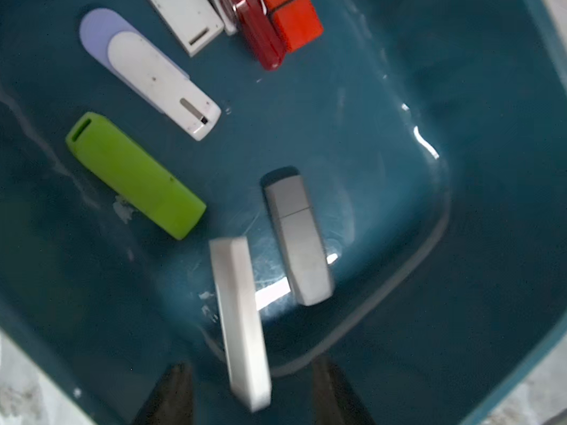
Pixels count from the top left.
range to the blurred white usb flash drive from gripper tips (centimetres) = 3
